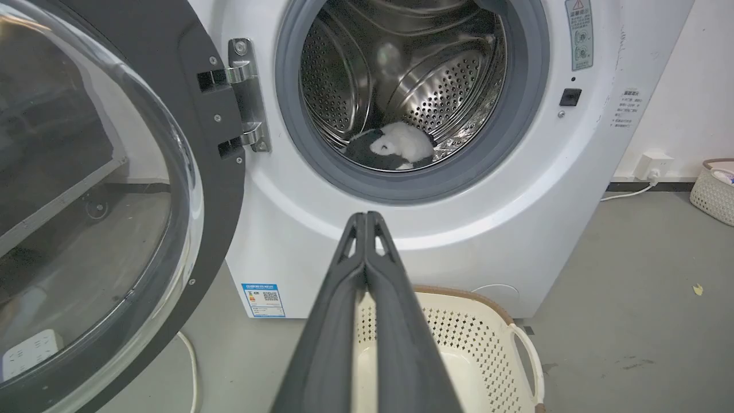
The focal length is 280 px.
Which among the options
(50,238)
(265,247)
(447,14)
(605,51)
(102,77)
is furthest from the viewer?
(447,14)

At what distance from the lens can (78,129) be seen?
0.210 m

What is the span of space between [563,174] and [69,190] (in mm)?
554

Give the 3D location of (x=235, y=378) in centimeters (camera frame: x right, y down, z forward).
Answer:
(-24.0, 33.7, 52.0)

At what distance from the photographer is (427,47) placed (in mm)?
674

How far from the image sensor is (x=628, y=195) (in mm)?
990

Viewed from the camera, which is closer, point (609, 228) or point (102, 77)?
point (102, 77)

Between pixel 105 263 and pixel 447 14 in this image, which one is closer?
pixel 105 263

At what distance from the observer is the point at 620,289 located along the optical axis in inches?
26.39

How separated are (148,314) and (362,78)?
65.2 centimetres

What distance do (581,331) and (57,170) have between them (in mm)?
867

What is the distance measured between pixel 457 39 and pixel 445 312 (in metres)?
0.616

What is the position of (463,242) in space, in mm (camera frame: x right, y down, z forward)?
(165, 71, 463)

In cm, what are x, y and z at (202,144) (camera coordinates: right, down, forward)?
(-16.9, -5.9, 29.4)

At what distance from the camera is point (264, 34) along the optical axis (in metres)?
0.320

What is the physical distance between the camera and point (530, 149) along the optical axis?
1.284 feet

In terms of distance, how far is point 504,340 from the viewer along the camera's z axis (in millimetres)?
451

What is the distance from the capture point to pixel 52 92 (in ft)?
0.620

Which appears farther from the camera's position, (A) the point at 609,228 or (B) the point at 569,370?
(A) the point at 609,228

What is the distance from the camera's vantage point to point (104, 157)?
0.758ft

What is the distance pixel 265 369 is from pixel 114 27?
0.565 metres

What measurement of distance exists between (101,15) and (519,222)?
0.531 metres

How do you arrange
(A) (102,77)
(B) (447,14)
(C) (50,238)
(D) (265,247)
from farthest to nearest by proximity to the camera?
(B) (447,14) > (D) (265,247) > (C) (50,238) > (A) (102,77)
